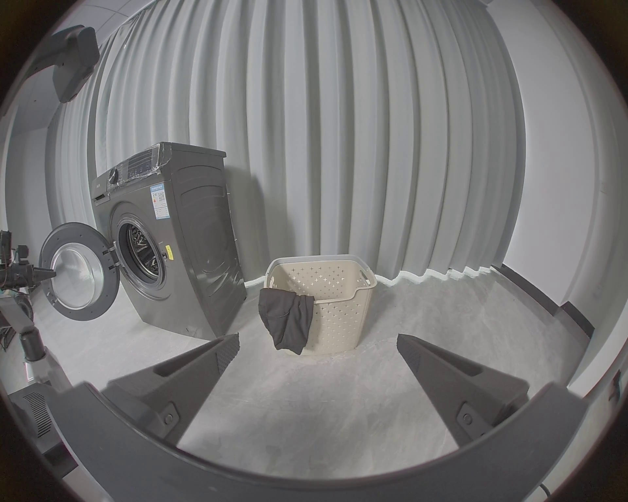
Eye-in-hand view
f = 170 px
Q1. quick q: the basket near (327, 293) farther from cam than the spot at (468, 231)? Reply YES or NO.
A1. NO

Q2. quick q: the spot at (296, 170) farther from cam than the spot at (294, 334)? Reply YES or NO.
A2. YES

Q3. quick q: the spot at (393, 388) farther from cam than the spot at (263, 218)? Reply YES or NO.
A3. NO

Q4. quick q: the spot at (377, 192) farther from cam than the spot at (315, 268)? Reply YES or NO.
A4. YES

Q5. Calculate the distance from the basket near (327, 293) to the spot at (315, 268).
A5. 154mm

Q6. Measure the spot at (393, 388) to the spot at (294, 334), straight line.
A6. 435mm

